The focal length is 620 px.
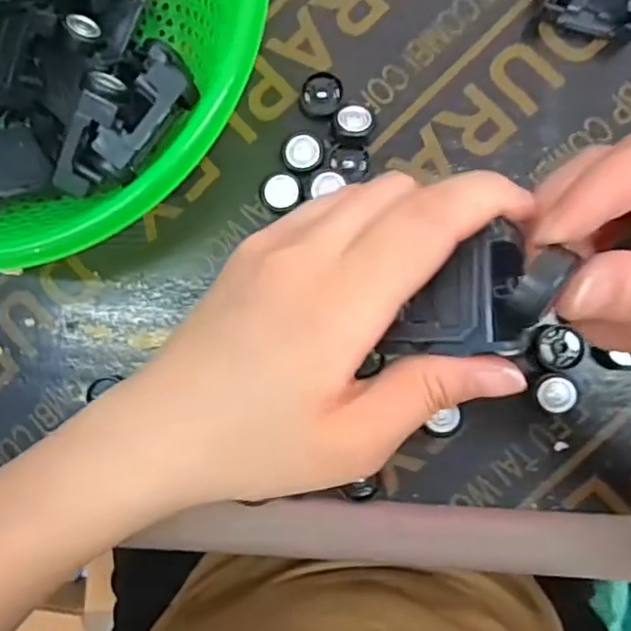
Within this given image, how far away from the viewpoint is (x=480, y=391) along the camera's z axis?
19.3 cm

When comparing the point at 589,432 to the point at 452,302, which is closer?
the point at 452,302

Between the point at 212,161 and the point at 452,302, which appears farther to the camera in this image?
the point at 212,161

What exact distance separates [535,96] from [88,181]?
247 mm

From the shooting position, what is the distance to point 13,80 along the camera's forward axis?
28.8cm

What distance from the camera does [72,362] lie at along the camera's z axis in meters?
0.344

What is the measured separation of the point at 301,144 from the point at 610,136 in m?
0.165

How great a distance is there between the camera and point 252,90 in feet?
1.161

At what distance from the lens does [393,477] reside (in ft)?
1.175

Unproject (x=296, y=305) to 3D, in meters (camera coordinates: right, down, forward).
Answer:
(-0.007, -0.003, 0.174)

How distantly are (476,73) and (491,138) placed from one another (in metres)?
0.038

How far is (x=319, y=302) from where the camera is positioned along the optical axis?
171 mm

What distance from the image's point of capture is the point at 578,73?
36.5 cm

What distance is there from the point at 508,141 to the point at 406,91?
0.062 metres

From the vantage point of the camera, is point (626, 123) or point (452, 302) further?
point (626, 123)

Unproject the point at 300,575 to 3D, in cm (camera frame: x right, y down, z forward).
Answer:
(-1.3, 14.6, 35.6)

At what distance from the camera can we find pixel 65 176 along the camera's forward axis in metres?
0.295

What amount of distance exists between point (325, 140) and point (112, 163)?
0.126 m

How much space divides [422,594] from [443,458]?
0.246 feet

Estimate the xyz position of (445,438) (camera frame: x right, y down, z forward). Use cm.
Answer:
(6.6, 6.7, 35.8)

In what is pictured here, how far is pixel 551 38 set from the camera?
0.364 meters
